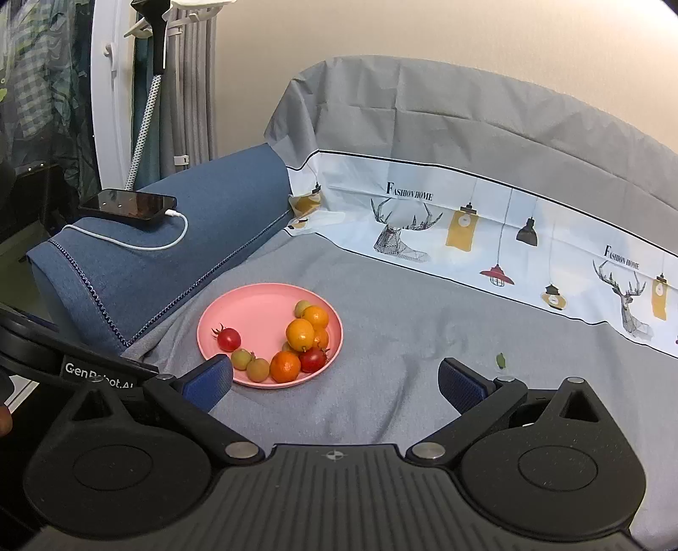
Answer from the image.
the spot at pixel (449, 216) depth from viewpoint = 69 cm
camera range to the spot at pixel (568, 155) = 56 cm
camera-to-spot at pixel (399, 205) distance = 72 cm
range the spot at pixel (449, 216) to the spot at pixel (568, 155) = 35 cm
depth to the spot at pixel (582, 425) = 5 cm
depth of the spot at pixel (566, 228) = 62 cm
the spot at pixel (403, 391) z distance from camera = 37 cm
